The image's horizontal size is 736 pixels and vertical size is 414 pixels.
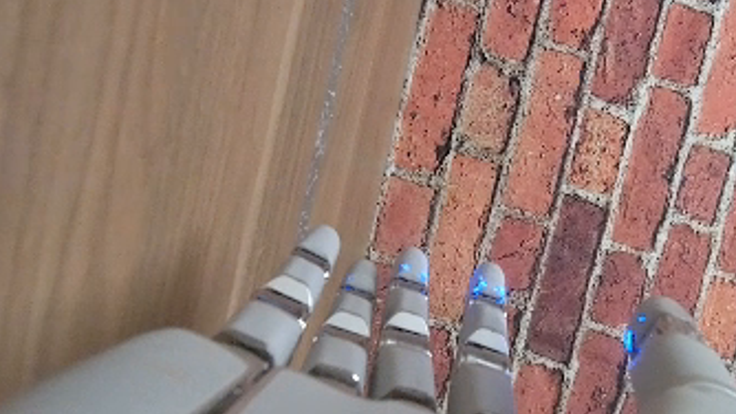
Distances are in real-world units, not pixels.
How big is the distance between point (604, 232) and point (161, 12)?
0.521 metres

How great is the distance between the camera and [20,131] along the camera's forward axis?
13.3cm

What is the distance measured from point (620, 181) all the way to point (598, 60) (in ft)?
0.443

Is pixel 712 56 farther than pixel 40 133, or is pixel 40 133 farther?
pixel 712 56

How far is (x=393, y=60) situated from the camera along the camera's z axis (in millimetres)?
510

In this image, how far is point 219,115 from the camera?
0.709 feet

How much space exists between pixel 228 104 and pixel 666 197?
528mm

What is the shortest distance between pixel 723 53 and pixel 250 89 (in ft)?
1.925

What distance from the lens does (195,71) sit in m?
0.195

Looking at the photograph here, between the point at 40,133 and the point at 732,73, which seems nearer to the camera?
the point at 40,133

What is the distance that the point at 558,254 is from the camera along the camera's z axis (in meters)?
0.560

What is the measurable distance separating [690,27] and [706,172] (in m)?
0.161

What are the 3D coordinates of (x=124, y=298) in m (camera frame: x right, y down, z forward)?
(-0.079, 0.030, 0.178)

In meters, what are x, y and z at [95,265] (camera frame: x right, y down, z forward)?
(-0.079, 0.018, 0.163)

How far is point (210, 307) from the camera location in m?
0.238

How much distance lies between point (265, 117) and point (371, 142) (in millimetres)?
241

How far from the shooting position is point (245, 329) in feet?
0.362

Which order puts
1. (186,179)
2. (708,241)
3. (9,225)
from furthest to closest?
(708,241)
(186,179)
(9,225)

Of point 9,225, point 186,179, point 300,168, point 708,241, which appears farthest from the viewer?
point 708,241

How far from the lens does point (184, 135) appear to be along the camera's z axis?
19.5cm

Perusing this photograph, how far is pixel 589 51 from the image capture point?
575mm

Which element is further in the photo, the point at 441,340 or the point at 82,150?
the point at 441,340

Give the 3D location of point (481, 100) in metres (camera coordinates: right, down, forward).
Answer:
(0.138, -0.115, 0.589)
